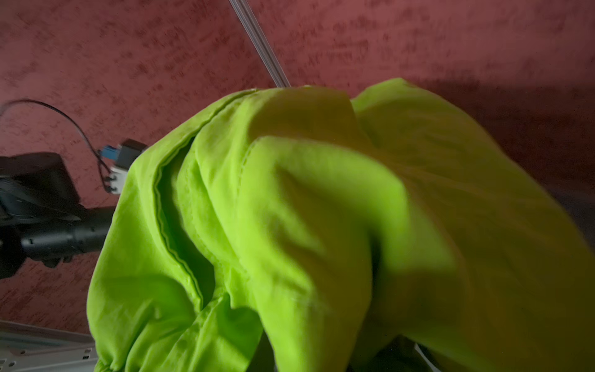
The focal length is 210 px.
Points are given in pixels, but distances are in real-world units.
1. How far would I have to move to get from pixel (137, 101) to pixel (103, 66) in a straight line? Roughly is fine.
roughly 9 cm
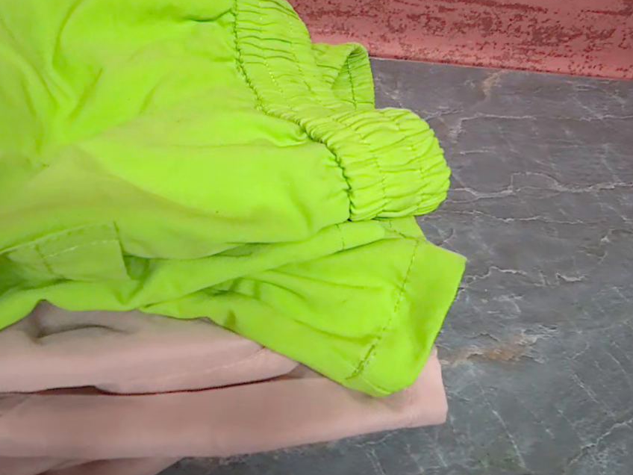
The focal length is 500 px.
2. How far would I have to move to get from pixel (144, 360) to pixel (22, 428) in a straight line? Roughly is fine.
roughly 4 cm
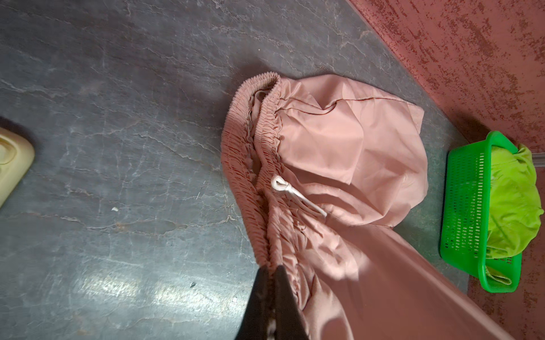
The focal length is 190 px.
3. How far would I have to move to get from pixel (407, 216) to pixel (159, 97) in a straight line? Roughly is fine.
roughly 57 cm
